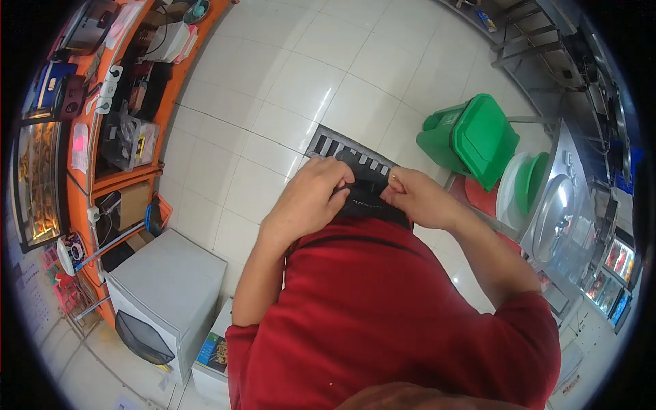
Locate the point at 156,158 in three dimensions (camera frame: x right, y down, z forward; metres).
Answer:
(-1.277, -0.388, 1.134)

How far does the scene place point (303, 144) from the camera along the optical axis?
50.54 inches

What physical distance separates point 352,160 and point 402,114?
1.544ft

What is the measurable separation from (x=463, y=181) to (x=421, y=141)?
395 mm

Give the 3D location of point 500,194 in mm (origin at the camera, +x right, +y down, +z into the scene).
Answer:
(892, -85, 814)

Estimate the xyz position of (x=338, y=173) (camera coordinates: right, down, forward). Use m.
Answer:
(0.014, -0.051, 0.289)

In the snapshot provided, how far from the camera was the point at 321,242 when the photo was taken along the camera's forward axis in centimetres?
32.7

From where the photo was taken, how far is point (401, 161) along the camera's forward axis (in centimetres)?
130.0

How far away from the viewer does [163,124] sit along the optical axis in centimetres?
106.6

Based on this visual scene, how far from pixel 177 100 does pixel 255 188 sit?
96.6cm

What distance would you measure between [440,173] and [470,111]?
0.616 metres

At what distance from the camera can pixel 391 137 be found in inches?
50.15

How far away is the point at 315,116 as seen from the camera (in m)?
1.227

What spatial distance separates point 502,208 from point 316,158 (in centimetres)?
106.4

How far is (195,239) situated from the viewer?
145.3 centimetres

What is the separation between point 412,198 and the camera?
0.282 metres

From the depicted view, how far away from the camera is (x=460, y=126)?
0.734m
